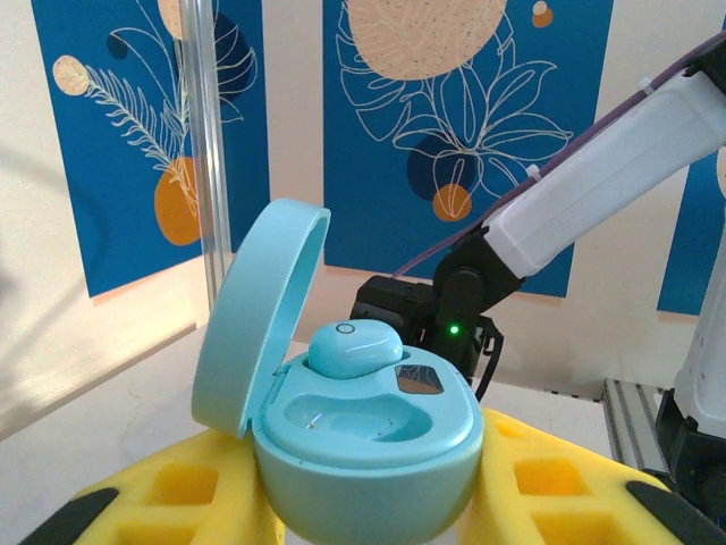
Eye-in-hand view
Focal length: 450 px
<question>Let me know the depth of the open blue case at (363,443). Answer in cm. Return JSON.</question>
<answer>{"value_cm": 6.9}</answer>
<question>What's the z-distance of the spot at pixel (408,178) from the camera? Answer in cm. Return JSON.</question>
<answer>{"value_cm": 73.2}</answer>
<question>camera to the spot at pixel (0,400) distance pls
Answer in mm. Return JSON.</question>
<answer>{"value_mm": 563}</answer>
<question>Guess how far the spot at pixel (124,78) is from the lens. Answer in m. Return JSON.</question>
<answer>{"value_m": 0.673}</answer>
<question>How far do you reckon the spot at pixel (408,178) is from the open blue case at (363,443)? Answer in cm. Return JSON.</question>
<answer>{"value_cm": 69.0}</answer>
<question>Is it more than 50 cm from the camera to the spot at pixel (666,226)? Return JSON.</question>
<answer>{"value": true}</answer>
